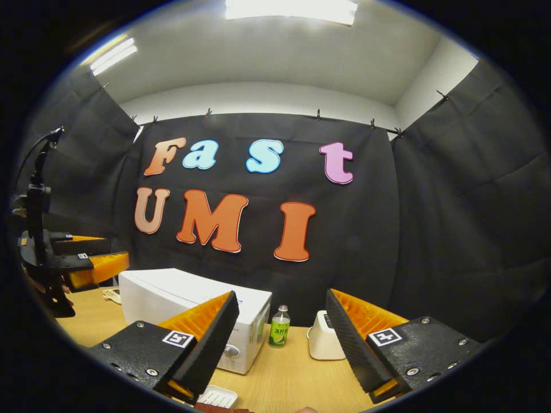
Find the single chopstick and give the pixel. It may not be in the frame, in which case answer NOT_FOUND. NOT_FOUND
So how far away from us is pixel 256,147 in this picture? 97.1 cm
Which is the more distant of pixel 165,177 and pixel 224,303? Pixel 165,177
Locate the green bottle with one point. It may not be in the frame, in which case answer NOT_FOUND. 278,332
